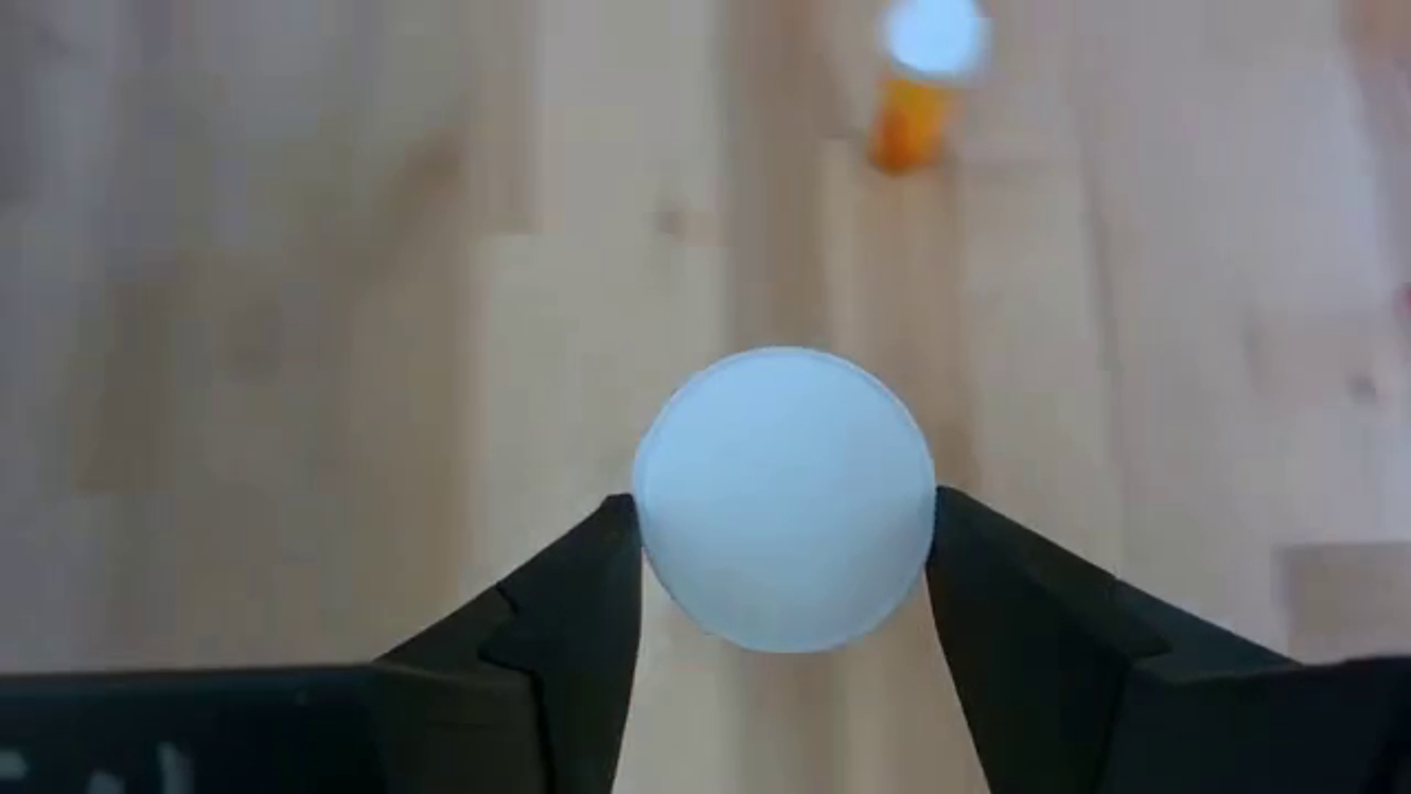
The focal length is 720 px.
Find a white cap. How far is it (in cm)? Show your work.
Position in the image: (781, 473)
Edges: (783, 349), (783, 651)
Size in pixels = 651 - 349 = 302 px
Actual size ≈ 4.3 cm
Depth = focal length · actual size / size in pixels = 720 · 4.3 / 302 = 10.3 cm
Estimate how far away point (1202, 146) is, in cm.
24.5
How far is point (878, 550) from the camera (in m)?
0.100
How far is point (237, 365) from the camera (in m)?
0.265
